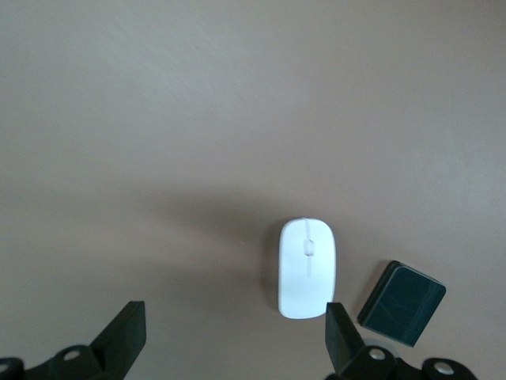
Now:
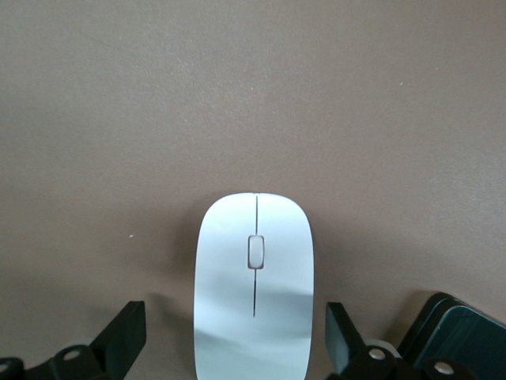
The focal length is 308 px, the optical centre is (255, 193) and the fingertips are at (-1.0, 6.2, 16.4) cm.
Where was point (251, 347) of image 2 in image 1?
[308, 291]
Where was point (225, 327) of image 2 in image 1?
[295, 282]
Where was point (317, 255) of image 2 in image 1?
[336, 249]
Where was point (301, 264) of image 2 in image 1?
[329, 253]
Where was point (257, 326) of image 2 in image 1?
[310, 281]
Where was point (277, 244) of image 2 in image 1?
[318, 244]
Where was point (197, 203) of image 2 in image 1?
[275, 223]
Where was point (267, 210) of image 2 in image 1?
[313, 227]
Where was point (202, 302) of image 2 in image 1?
[284, 271]
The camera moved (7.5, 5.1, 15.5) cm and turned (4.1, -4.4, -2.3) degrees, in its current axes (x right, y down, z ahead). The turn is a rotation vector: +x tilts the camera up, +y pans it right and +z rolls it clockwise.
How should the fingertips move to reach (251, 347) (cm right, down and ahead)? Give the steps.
Match in image 1: (308, 291)
Lens distortion: small
With the camera's turn undone = (308, 291) rotated by (-4.1, 4.4, 2.3) degrees = (330, 320)
Disparity in x = 330 - 251 = 79 px
Pixels from centre = 330 - 255 = 75 px
Depth = (focal length × move right - pixels from centre × move ahead) / disparity = (308 × 7.5 - 75 × 15.5) / 79 = (2310 - 1162.5) / 79 = 1147.5 / 79 = 14.5 cm
Right of the camera = (x - centre x) × depth / focal length = (251 - 255) × 14.5 / 308 = -0.2 cm
Down from the camera = (y - centre y) × depth / focal length = (347 - 193) × 14.5 / 308 = 7.2 cm
Offset = (right, down, depth) - fingertips = (-0.2, 7.2, 14.5) - (-1.0, 6.2, 16.4) = (0.8, 1.0, -1.9) cm
Between the fingers? yes
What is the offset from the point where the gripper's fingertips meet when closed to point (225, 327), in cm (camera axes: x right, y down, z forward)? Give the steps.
Match in image 1: (295, 282)
Lens distortion: small
With the camera's turn undone = (295, 282) rotated by (-4.1, 4.4, 2.3) degrees = (316, 310)
Disparity in x = 316 - 225 = 91 px
Pixels from centre = 316 - 255 = 61 px
Depth = (focal length × move right - pixels from centre × move ahead) / disparity = (308 × 7.5 - 61 × 15.5) / 91 = (2310 - 945.5) / 91 = 1364.5 / 91 = 15.0 cm
Right of the camera = (x - centre x) × depth / focal length = (225 - 255) × 15.0 / 308 = -1.5 cm
Down from the camera = (y - centre y) × depth / focal length = (327 - 193) × 15.0 / 308 = 6.5 cm
Offset = (right, down, depth) - fingertips = (-1.5, 6.5, 15.0) - (-1.0, 6.2, 16.4) = (-0.5, 0.3, -1.4) cm
Between the fingers? yes
